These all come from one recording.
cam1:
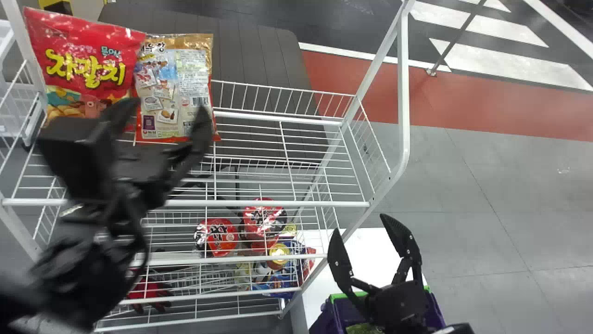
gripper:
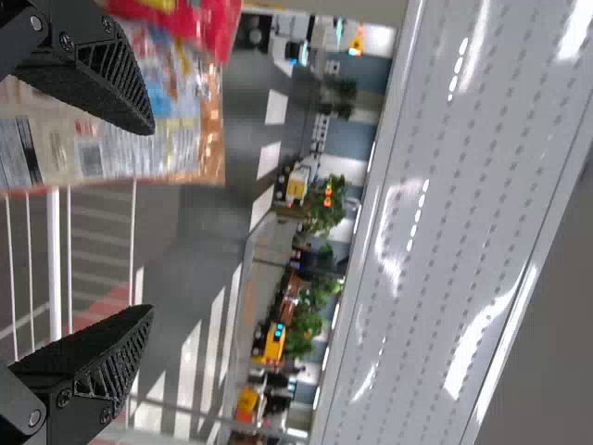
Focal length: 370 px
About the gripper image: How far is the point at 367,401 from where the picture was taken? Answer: 43.1 cm
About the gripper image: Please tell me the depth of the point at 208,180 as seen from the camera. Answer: 39.5 cm
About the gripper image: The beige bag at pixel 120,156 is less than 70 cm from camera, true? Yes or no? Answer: Yes
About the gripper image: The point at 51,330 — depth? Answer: 45.5 cm
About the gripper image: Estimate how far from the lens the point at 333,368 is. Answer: 42.2 cm
